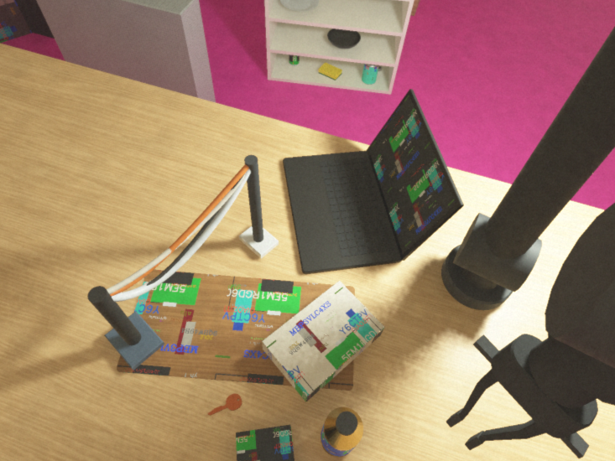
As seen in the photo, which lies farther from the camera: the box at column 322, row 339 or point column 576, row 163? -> I'd go with the box at column 322, row 339.
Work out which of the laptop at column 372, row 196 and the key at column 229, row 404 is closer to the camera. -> It's the key.
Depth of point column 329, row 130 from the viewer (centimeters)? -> Depth: 204.5 centimeters.
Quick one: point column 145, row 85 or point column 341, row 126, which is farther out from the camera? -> Point column 341, row 126.
